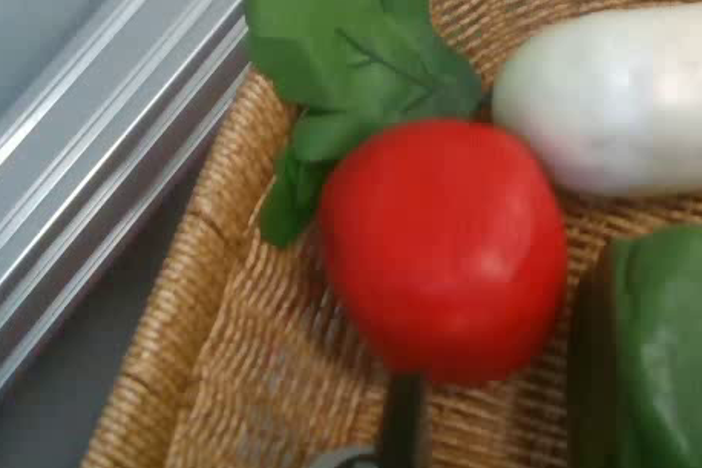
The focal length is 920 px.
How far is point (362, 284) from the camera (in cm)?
24.3
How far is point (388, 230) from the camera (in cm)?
24.1
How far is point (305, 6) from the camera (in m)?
0.237
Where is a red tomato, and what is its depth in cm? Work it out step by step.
Position in the image: (445, 234)
Edge pixels: (430, 120), (459, 381)
Size in the image = √((459 − 430)² + (381 − 120)²) = 263 px
True size ≈ 7.3 cm
Depth = focal length × true size ÷ size in the image = 920 × 7.3 ÷ 263 = 25.5 cm
